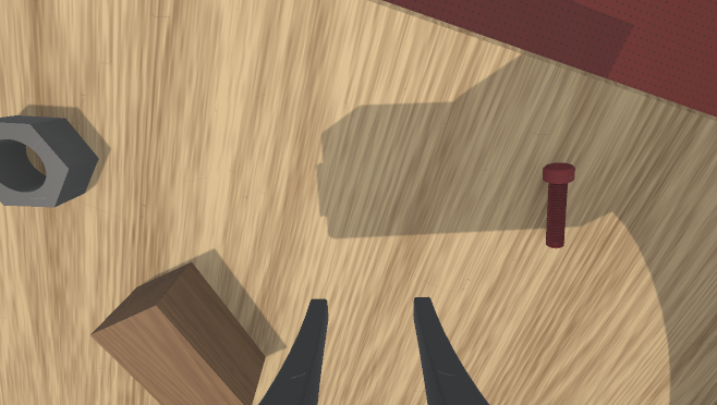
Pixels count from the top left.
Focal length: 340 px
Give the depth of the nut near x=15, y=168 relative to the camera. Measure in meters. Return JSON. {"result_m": 0.141}
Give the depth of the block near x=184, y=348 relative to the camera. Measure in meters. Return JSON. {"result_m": 0.143}
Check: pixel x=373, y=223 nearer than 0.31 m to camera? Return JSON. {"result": true}
